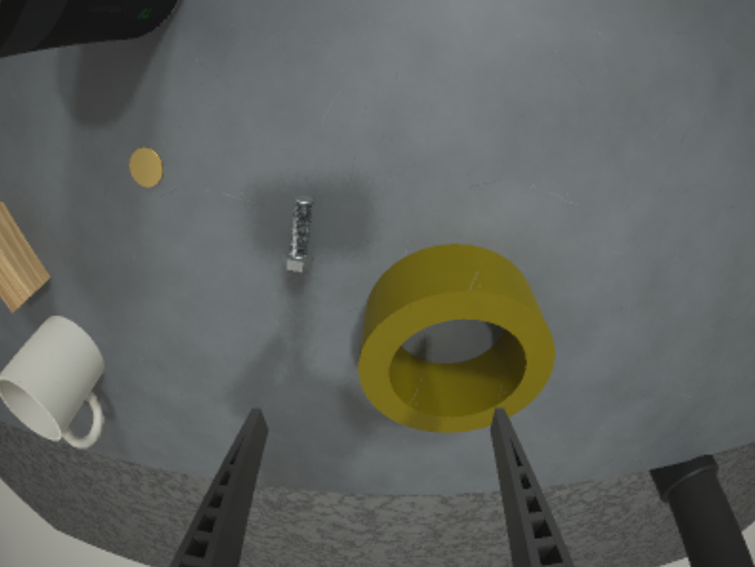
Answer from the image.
The roll of tape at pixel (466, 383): nearer than 2.3 inches to the end effector's fingertips? Reply YES or NO.
NO
aligned with the bolt within 1 inch? Reply YES or NO.
NO
If the gripper were to line up with the can, would it shift left or right?
left
The mug - right of the hand or not? Reply YES or NO.
NO
Looking at this frame, how far are the fingertips from the coin? Report lengths in inches. Roughly is fine.
7 inches
Along the approach direction, how far must the gripper still advance to reach the mug? Report lengths in inches. Roughly is fine.
2 inches
Is 20 inches more than the distance from the fingertips to the block? Reply YES or NO.
YES
In gripper-forward terms, how far away is the can from the tips? Report lengths in inches. Roughly is fine.
1 inch
